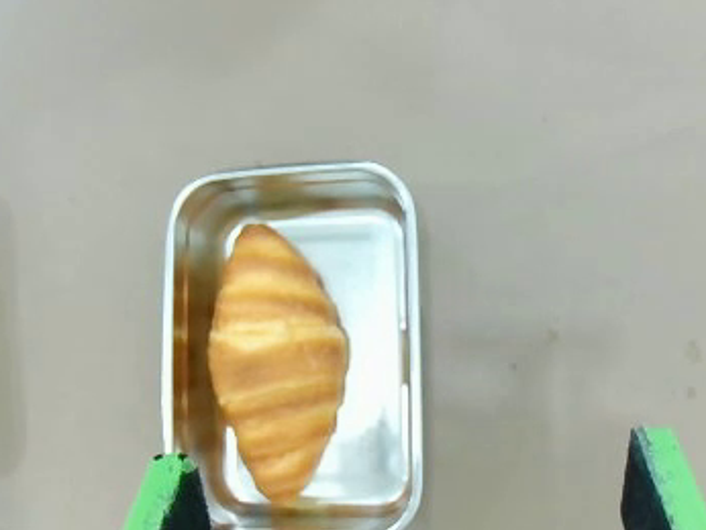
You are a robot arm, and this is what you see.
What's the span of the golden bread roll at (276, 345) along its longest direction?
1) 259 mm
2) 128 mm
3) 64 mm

2

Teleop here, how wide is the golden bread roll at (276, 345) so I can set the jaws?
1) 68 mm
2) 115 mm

1

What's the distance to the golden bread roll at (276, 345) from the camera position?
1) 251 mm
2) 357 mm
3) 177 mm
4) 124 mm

2

